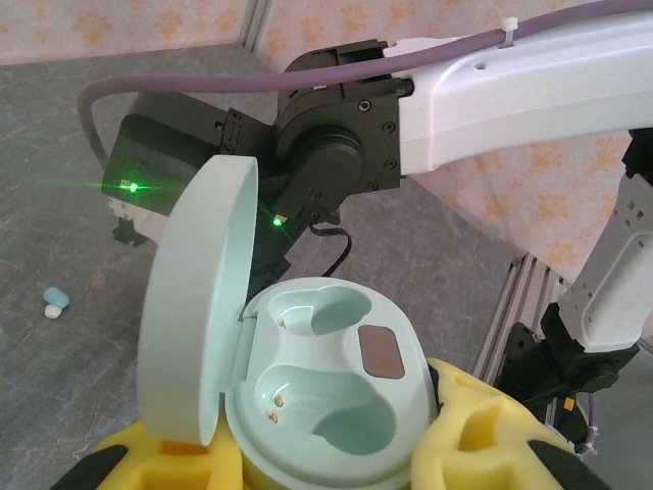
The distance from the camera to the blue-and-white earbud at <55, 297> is 343 millimetres.
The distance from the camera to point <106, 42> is 623 millimetres.
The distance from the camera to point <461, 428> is 66 millimetres.
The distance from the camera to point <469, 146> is 213 millimetres.
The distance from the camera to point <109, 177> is 219 millimetres.
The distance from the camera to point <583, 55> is 187 millimetres.
